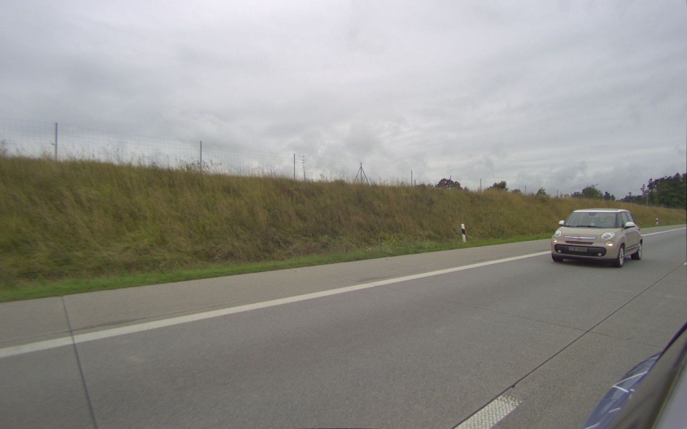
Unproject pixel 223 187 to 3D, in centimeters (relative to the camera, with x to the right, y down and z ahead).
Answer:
(-497, -97, 1525)

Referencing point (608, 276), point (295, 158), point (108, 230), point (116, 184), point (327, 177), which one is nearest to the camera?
point (608, 276)

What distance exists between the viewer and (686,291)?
22.1 ft

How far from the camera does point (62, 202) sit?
1080 centimetres

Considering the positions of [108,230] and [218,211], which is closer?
[108,230]

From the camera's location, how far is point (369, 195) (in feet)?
68.6

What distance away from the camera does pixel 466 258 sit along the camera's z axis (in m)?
11.5

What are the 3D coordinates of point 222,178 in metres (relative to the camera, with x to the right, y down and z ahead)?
(-5.15, -1.33, 15.69)

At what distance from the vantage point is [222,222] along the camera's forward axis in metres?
13.3

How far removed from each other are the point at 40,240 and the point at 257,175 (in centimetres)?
919

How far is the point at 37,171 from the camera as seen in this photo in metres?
11.4

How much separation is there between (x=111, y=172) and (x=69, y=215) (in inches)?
108

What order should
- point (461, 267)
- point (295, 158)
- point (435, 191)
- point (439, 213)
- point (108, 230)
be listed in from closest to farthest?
point (461, 267) < point (108, 230) < point (295, 158) < point (439, 213) < point (435, 191)

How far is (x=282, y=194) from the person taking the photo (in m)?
16.7

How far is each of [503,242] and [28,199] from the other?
1849 cm

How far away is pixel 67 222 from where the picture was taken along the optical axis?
10484 millimetres

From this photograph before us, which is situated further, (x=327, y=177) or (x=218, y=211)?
(x=327, y=177)

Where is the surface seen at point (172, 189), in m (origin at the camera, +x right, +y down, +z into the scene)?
(-6.48, -0.78, 13.83)

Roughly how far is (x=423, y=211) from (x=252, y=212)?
1130cm

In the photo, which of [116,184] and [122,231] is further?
[116,184]

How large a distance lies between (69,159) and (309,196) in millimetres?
9669

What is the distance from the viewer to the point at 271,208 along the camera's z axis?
15621mm

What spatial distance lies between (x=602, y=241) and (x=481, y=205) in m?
18.3
